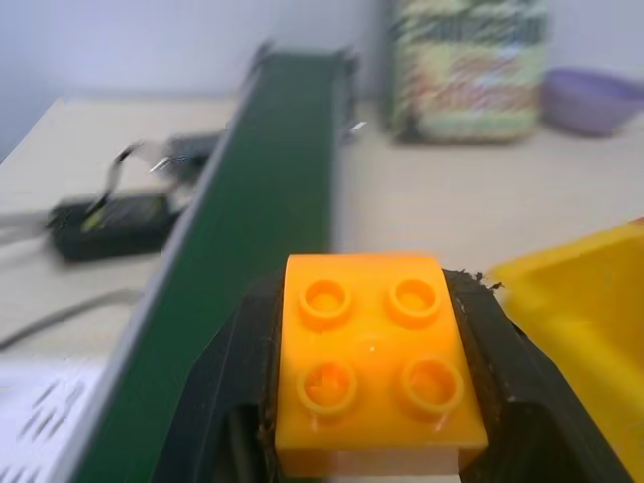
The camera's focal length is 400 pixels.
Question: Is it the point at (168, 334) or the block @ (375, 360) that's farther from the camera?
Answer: The point at (168, 334).

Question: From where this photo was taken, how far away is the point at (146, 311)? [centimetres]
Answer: About 19.0 centimetres.

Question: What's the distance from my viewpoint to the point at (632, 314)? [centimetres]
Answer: About 24.9 centimetres.

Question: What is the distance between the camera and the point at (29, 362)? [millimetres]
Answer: About 252 millimetres.

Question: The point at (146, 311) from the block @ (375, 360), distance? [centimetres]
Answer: About 15.5 centimetres.

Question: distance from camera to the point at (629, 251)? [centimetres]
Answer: About 23.2 centimetres.

